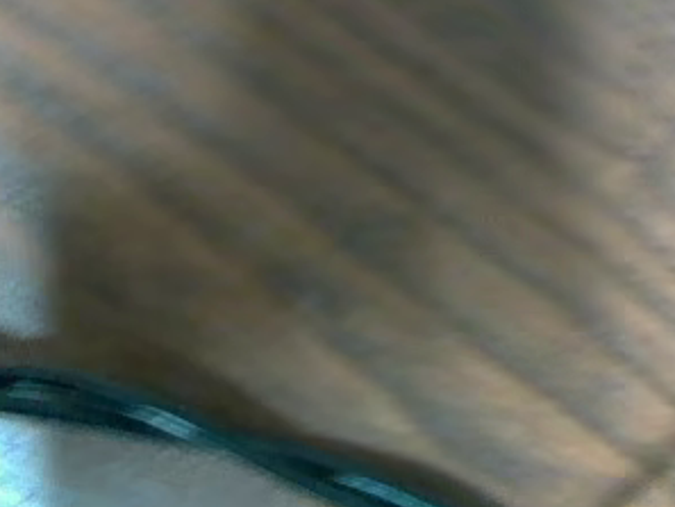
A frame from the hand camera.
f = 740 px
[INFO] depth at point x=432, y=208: 0.142 metres.
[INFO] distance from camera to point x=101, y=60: 0.125 metres.
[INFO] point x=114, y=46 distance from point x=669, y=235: 0.116 metres.
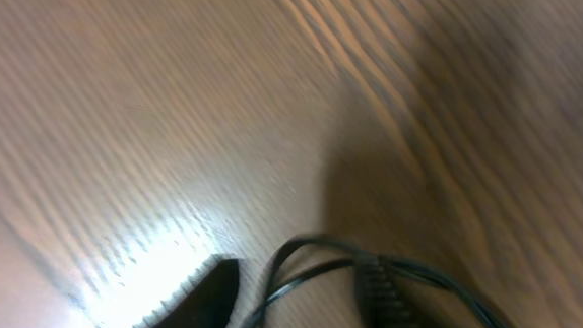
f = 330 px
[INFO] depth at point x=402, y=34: 0.184 metres.
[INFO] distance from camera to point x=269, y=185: 0.183 metres.
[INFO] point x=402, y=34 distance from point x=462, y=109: 0.054 metres.
